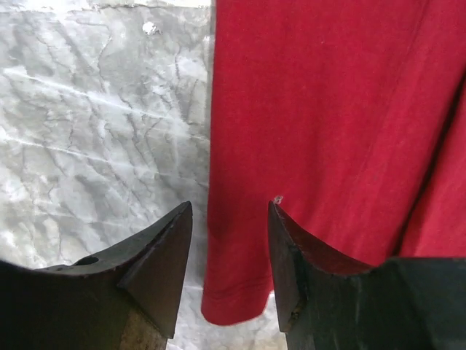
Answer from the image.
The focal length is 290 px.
- claw tip to the red cloth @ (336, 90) distance: 3 inches.
